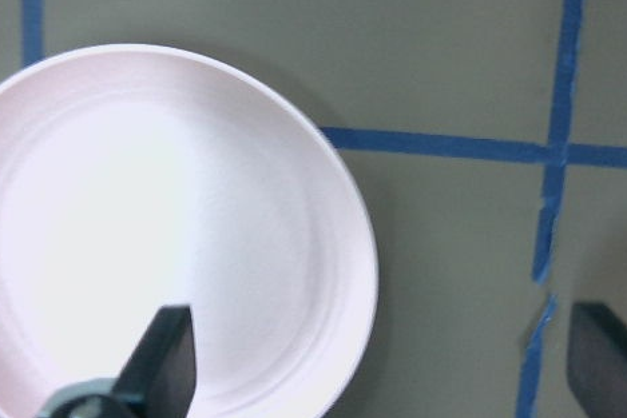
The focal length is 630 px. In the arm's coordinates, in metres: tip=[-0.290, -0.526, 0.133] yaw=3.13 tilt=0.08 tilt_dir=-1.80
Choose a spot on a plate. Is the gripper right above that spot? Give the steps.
Plate: at (123, 180)
Spot straight below the gripper: (362, 230)
Gap right in the image: about -0.107 m
Gap up in the image: about 0.022 m
Image right, in the arm's axes = (cos(yaw), sin(yaw)) = (cos(3.13), sin(3.13)) = (-1.000, 0.012)
Image up, in the arm's axes = (-sin(yaw), cos(yaw)) = (-0.012, -1.000)
Move = gap right * image right + gap up * image up = -0.107 * (-1.000, 0.012) + 0.022 * (-0.012, -1.000) = (0.107, -0.023) m
Target = tip + move = (-0.290, -0.526) + (0.107, -0.023) = (-0.183, -0.549) m
Length of the move = sqrt(0.107^2 + (-0.023)^2) = 0.109 m
Lined up (within 0.02 m)? 0.109 >= 0.02, so no
